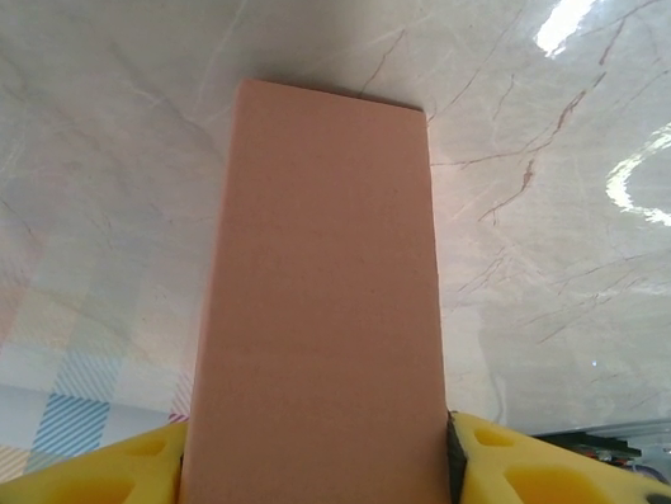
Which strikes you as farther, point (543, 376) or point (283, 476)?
point (543, 376)

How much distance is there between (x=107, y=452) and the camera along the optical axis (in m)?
0.071

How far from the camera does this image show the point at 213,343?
76 mm

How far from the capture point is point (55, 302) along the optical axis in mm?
270

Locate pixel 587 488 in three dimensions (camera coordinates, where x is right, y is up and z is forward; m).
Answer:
(0.032, -0.030, 0.064)

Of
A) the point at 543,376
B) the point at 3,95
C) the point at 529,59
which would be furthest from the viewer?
the point at 543,376

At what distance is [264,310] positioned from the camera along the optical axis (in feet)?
0.263

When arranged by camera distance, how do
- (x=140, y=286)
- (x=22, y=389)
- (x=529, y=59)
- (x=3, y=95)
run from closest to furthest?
(x=529, y=59) → (x=3, y=95) → (x=140, y=286) → (x=22, y=389)

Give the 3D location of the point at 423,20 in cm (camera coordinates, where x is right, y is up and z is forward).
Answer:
(1.5, 4.1, 8.9)

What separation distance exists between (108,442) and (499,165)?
743mm

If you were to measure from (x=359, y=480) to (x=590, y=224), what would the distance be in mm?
105

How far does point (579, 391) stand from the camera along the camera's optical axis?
312mm

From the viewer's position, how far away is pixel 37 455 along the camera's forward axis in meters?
0.669

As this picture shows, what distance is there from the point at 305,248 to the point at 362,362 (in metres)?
0.021

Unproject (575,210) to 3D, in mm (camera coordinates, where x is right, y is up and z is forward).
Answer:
(64, 11, 137)

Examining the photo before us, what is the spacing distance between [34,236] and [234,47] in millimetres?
141

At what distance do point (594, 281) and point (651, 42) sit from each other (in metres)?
0.103

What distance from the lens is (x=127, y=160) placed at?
0.137 meters

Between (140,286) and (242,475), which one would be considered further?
(140,286)

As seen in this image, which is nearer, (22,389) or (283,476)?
(283,476)

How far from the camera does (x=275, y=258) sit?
0.276ft

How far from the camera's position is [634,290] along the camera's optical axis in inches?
6.98

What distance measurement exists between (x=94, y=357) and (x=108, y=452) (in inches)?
14.52
